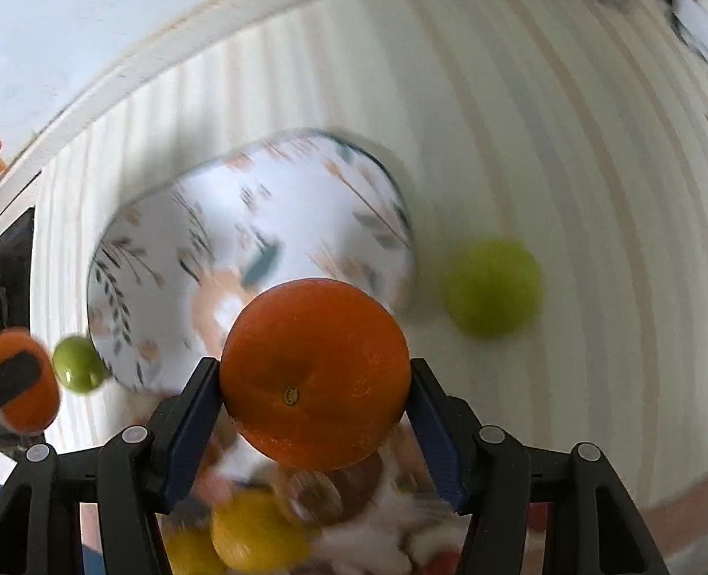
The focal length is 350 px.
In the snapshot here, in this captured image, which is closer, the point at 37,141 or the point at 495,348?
the point at 495,348

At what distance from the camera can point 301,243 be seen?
8.92 inches

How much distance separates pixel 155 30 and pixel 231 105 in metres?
0.140

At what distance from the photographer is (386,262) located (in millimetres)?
200

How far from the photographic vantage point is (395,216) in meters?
0.194

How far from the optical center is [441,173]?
0.706 ft

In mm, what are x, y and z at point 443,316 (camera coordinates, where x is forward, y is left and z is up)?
(208, -54, -18)

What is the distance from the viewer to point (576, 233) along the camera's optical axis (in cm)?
19.0

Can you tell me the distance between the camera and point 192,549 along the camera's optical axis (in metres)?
0.195

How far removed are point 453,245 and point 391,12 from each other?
208 mm

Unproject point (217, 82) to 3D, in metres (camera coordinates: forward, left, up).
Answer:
(0.272, 0.122, 0.191)

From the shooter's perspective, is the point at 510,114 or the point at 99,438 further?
the point at 99,438

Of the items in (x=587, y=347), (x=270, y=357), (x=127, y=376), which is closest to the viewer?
(x=270, y=357)

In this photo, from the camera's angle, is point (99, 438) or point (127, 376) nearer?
point (127, 376)

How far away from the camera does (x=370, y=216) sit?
0.209m

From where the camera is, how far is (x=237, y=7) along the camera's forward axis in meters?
0.243

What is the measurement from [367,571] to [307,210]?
0.266 m

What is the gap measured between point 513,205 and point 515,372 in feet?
0.332

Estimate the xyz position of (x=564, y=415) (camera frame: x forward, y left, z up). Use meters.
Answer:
(0.182, -0.133, -0.079)

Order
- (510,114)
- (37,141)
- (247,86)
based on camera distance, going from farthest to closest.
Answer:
(37,141) > (247,86) > (510,114)

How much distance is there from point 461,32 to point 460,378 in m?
0.253

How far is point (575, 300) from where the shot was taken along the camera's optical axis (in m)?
0.187

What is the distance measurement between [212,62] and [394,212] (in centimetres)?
25.4
